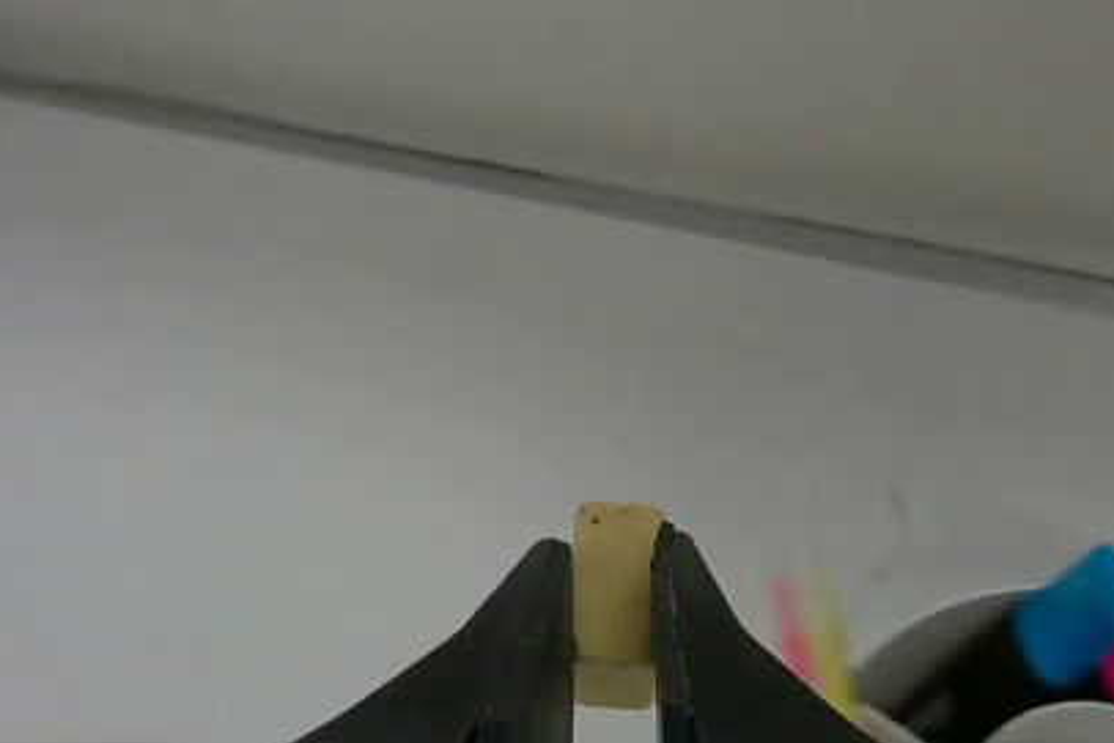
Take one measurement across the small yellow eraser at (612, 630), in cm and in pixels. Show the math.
Physical size: about 2.8 cm
Endpoints: (609, 705), (619, 505)
Apparent size = sqrt((619 - 609)^2 + (705 - 505)^2) = 200 px
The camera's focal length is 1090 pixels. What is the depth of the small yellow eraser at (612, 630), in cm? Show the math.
Depth = focal length * physical size / apparent size = 1090 * 2.8 / 200 = 15.3 cm
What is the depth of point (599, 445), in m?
0.47
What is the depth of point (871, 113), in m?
0.47
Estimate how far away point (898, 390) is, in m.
0.46
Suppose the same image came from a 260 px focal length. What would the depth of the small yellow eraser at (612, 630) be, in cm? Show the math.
Depth = focal length * physical size / apparent size = 260 * 2.8 / 200 = 3.6 cm
